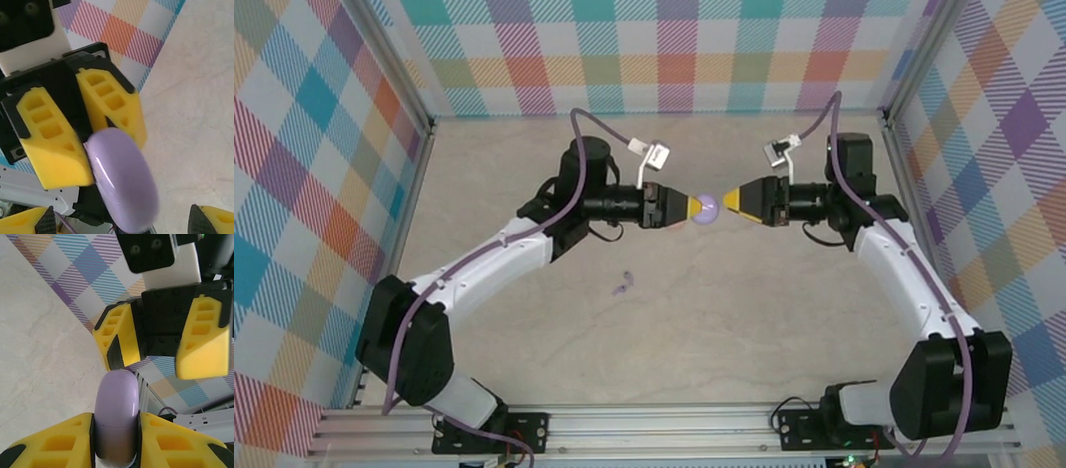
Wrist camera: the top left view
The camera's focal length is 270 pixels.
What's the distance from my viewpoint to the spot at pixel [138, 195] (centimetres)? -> Approx. 11.1 centimetres
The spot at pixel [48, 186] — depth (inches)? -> Approx. 5.7 inches
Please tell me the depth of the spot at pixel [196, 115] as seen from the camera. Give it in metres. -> Approx. 0.527 metres
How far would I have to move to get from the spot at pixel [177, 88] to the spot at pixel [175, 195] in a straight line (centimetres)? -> Approx. 24.4 centimetres
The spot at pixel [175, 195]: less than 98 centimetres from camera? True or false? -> True
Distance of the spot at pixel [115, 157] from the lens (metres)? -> Approx. 0.113 metres
